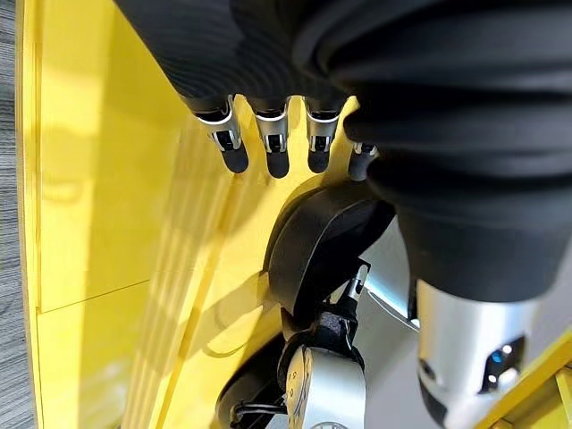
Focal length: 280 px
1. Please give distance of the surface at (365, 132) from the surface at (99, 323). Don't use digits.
Eighty-six centimetres.
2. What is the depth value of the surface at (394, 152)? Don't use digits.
Six centimetres.
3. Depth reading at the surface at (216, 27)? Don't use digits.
Six centimetres.
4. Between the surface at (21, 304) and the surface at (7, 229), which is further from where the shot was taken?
The surface at (21, 304).
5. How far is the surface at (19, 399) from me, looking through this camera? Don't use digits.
Eighty-seven centimetres.
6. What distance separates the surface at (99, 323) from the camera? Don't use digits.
Seventy-one centimetres.
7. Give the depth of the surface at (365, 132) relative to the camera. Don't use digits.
Six centimetres.
